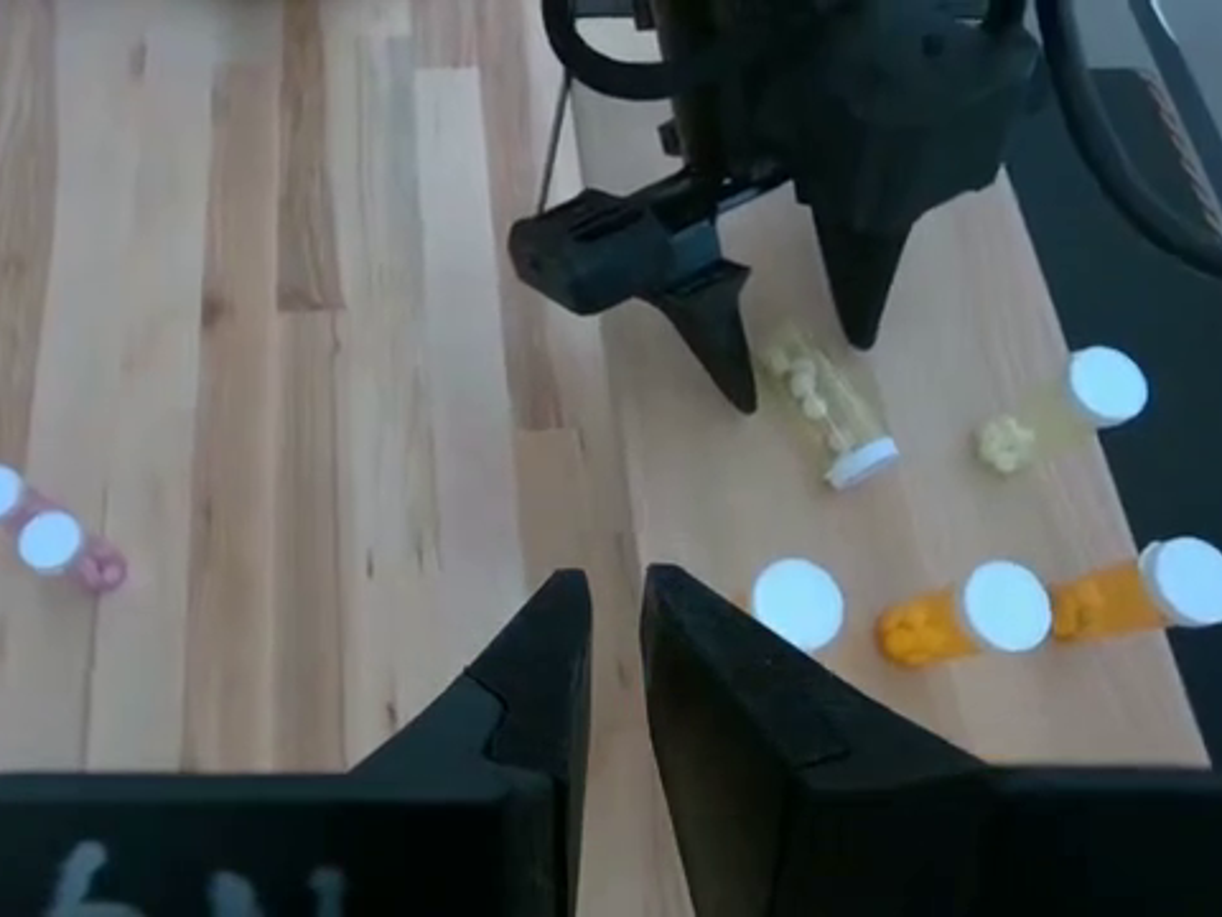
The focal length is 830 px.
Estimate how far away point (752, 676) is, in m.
0.074
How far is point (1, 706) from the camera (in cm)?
39.8
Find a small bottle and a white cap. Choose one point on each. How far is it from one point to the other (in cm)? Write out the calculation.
Small bottle: at (989, 615), depth ≈ 24.0 cm
White cap: at (795, 587), depth ≈ 23.8 cm
Difference in the image plane ≈ 5.8 cm
Depth difference = 24.0 - 23.8 = 0.2 cm
Total distance = √(difference in the image plane² + depth difference²) = √(5.8² + 0.2²) = 5.8 cm
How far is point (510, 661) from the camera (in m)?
0.077
